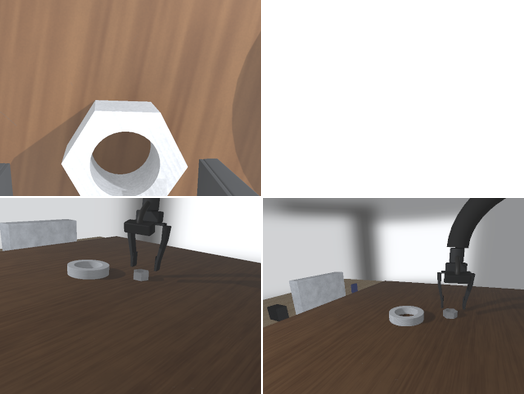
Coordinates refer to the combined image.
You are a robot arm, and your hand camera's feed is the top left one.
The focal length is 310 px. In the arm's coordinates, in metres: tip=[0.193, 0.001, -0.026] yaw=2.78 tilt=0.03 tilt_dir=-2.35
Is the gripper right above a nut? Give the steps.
Nut: pixel (133, 185)
Where the gripper would land: (103, 161)
Error right in the picture ≈ 0.011 m
Error up in the picture ≈ -0.006 m
Picture right, in the arm's axes = (cos(yaw), sin(yaw)) = (cos(2.78), sin(2.78)) = (-0.935, 0.354)
Picture up, in the arm's axes = (-sin(yaw), cos(yaw)) = (-0.354, -0.935)
Move = error right × picture right + error up × picture up = 0.011 × (-0.935, 0.354) + (-0.006) × (-0.354, -0.935) = (-0.008, 0.010) m
Target = tip + move = (0.193, 0.001) + (-0.008, 0.010) = (0.185, 0.011) m
Distance to move = √((-0.008)² + 0.010²) = 0.013 m
Lined up (within 0.02 m)? 0.013 < 0.02, so yes
